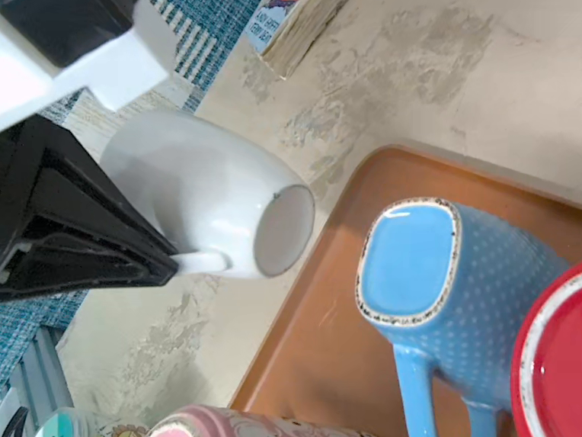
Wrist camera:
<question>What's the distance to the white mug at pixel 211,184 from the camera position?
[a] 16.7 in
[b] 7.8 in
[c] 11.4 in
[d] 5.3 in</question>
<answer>c</answer>
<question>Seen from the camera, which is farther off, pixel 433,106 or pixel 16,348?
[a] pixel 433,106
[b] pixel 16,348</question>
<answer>b</answer>
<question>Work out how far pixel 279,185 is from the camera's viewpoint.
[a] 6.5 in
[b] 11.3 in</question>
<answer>b</answer>
